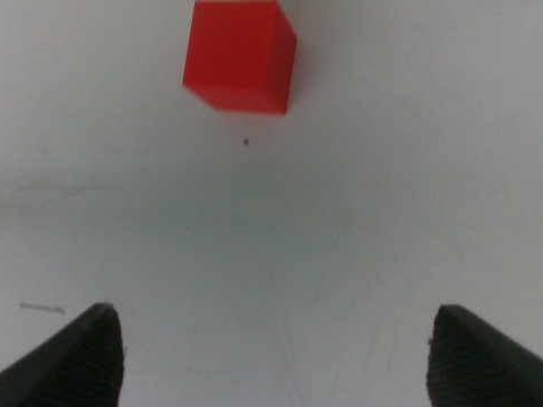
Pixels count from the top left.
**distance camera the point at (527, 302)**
283 mm.

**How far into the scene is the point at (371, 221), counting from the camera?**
310 mm.

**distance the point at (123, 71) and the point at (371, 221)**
207 mm.

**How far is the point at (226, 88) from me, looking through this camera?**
290 mm.

